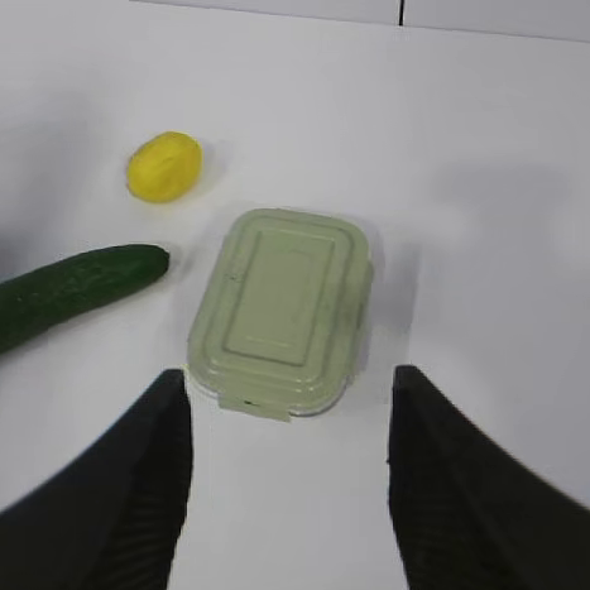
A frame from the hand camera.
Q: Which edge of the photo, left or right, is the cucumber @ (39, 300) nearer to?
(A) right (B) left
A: (B)
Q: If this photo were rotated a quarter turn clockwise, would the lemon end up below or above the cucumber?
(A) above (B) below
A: (B)
